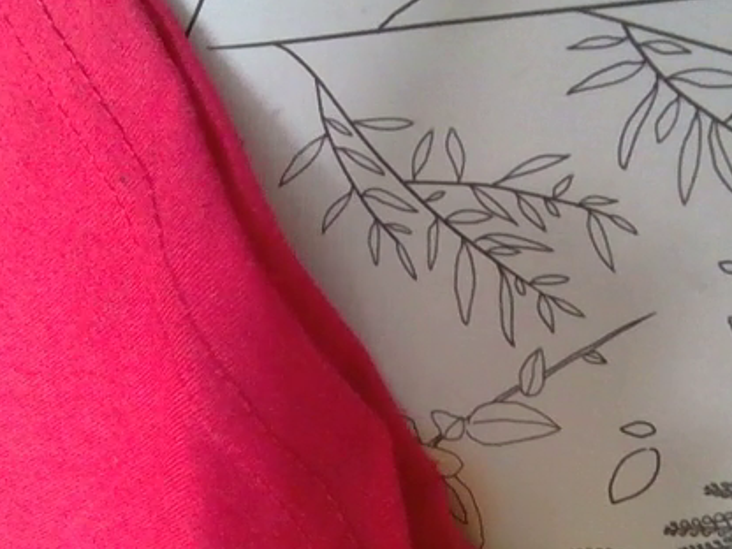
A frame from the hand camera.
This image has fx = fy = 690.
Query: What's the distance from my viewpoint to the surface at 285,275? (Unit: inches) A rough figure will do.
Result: 4 in.
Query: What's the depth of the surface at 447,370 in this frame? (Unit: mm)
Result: 91 mm.
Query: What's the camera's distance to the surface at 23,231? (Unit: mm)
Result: 108 mm.
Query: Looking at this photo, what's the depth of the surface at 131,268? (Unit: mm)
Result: 103 mm.
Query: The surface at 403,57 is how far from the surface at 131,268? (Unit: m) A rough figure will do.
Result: 0.05 m.
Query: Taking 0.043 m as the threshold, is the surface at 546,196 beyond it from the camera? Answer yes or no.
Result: Yes.
